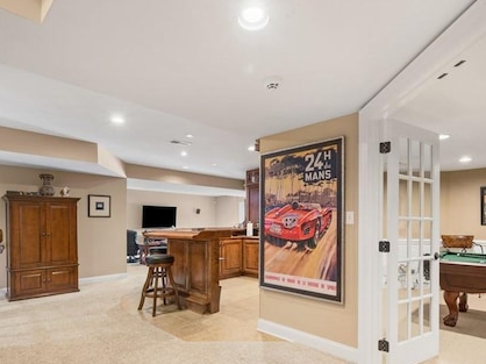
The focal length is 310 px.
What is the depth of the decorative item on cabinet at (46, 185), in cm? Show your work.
Edge pixels: (46, 172), (46, 195)
True span ≈ 36.5 cm
Span in the image = 195 - 172 = 23 px
Distance from the camera = focal length × true span / span in the image = 310 × 36.5 / 23 = 492.0 cm
